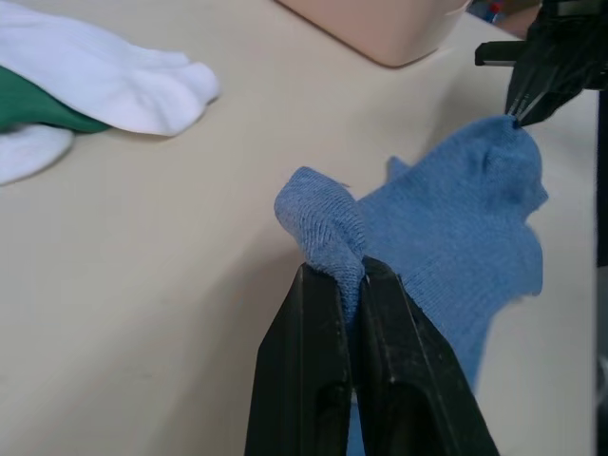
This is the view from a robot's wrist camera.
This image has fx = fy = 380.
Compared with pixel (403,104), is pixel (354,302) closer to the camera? Yes.
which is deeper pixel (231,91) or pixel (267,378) Pixel (231,91).
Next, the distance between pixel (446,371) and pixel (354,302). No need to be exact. Approx. 2 centimetres.
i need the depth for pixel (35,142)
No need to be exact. Approx. 17 centimetres.
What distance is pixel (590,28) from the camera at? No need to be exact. Approx. 19 centimetres.
